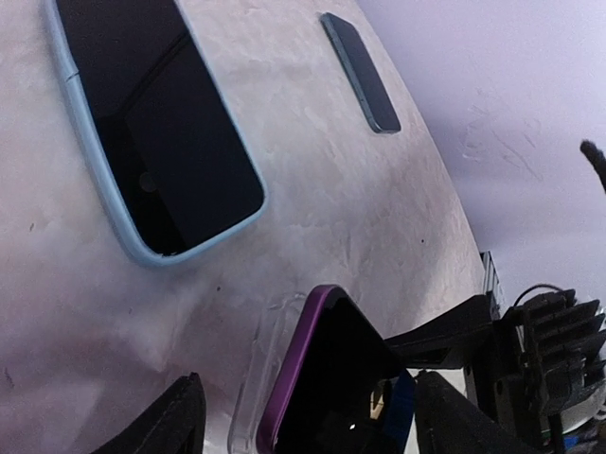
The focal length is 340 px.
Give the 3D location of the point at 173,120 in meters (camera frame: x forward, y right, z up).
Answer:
(0.130, -0.055, 0.046)

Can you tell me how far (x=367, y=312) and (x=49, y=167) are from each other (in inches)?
7.85

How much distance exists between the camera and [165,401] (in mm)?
75

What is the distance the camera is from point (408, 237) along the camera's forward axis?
0.302m

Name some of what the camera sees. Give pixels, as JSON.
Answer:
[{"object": "clear phone case", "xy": [252, 380]}]

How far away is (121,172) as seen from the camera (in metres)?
0.108

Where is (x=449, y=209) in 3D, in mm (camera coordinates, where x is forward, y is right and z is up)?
(442, 205, 26)

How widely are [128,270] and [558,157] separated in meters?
0.629

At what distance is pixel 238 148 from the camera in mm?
154

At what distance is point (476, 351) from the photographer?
0.168 meters

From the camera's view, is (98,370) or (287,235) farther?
(287,235)

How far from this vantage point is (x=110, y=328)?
0.099 metres

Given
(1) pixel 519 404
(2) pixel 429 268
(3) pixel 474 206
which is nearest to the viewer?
(1) pixel 519 404

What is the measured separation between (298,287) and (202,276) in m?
0.059

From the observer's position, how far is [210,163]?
140 mm

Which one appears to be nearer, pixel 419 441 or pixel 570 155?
pixel 419 441

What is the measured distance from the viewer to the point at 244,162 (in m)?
0.155

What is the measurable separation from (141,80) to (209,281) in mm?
91
